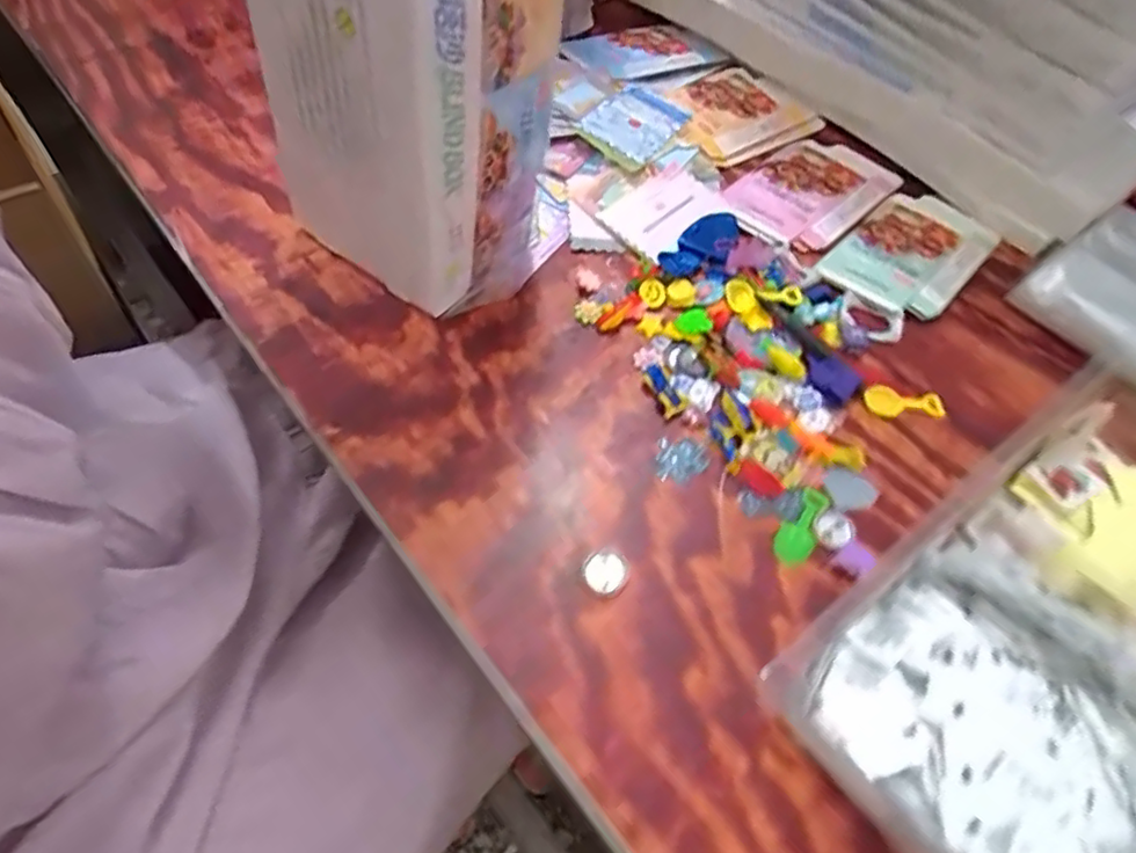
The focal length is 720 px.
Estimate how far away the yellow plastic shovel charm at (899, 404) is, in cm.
44.9
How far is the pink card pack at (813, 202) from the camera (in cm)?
56.3
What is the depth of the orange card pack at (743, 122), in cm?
60.9
